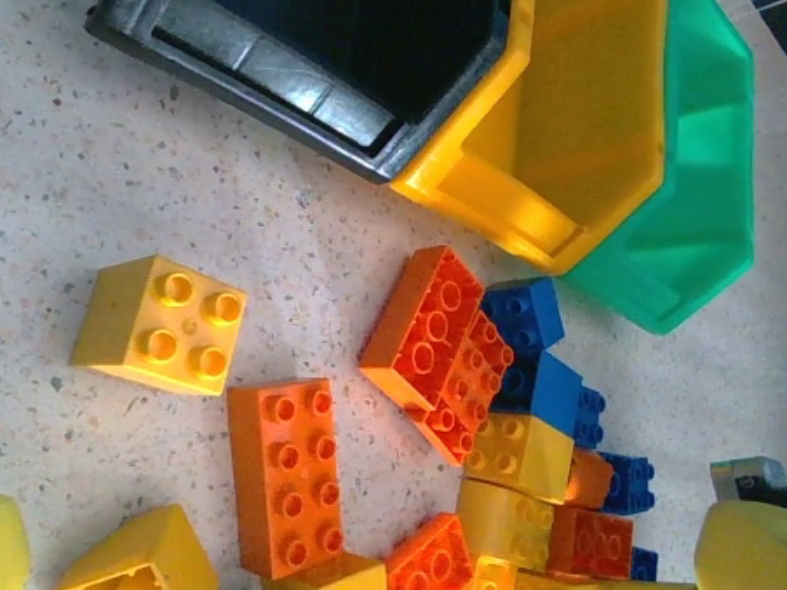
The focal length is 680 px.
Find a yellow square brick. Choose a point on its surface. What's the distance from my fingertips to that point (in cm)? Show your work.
Where the fingertips would meet: at (359, 533), depth ~ 9.3 cm
Yellow square brick: at (159, 324), depth ~ 18.3 cm
Ahead = object depth - fingertip depth = 18.3 - 9.3 = 9.0 cm
Right of the fingertips ~ -5.3 cm
Down from the fingertips ~ -2.3 cm
Distance = sqrt(ahead**2 + right**2 + down**2) = sqrt(9.0**2 + (-5.3)**2 + (-2.3)**2) = 10.7 cm
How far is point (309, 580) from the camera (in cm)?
22.6
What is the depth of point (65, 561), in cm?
19.7
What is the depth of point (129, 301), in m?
0.185
